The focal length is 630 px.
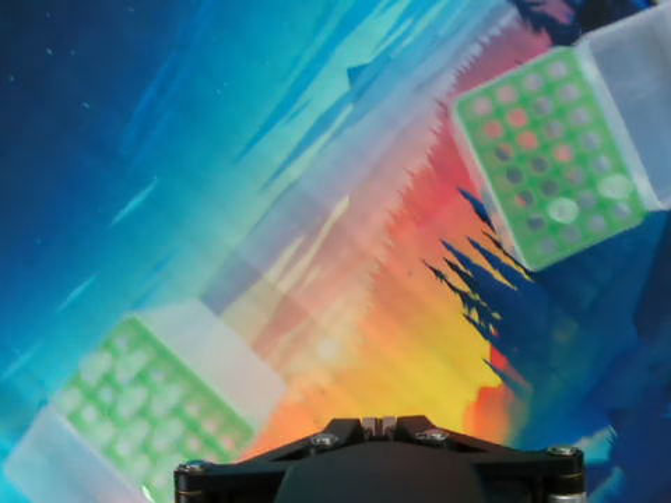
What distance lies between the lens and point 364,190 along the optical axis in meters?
0.566

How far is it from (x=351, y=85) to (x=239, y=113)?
0.340 ft

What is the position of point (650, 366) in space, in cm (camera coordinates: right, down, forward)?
(27.9, 10.2, 54.0)

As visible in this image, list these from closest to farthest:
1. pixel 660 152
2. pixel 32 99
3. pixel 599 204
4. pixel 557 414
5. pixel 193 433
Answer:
pixel 599 204 < pixel 193 433 < pixel 660 152 < pixel 557 414 < pixel 32 99

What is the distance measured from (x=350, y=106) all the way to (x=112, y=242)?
0.250 metres

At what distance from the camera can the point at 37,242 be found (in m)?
0.608

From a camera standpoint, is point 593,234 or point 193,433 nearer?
point 593,234

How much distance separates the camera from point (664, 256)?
534 millimetres

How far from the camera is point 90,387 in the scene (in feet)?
1.513

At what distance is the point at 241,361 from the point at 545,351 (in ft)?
0.908

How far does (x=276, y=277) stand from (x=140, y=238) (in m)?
0.129

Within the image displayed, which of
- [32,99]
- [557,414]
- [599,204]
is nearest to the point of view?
[599,204]

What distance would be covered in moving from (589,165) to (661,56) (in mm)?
135

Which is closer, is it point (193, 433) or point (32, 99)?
point (193, 433)

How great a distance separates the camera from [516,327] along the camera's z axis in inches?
21.82

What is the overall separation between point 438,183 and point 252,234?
0.174 m

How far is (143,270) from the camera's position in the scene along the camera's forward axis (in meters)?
0.597

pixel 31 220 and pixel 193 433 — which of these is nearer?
pixel 193 433

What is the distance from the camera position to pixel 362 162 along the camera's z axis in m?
0.565

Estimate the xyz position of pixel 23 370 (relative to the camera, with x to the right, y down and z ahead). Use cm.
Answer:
(-29.1, 11.2, 61.5)

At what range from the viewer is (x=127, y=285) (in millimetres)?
599

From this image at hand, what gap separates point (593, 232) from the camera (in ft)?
1.346

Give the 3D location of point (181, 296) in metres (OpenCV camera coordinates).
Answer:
(-0.141, 0.042, 0.593)
